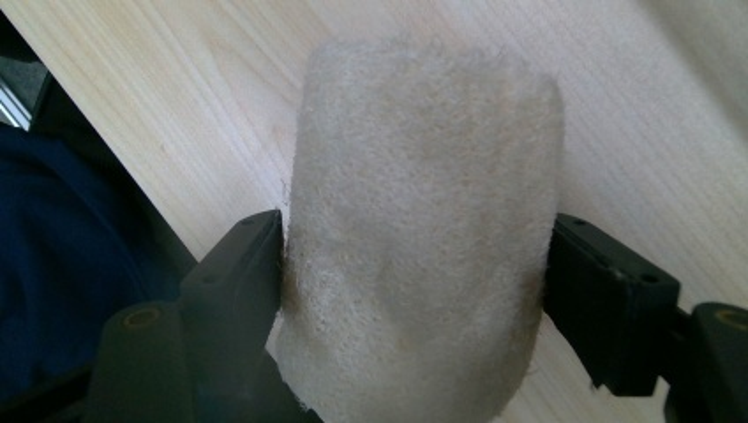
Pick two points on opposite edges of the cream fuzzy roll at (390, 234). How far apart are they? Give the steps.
Actual size ≈ 5.5 cm
Edge pixels: (291, 224), (547, 251)
Apparent size = √((547 − 291)² + (251 − 224)²) = 257 px
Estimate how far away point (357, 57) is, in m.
0.069
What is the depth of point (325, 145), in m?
0.074
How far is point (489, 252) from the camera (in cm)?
7.4
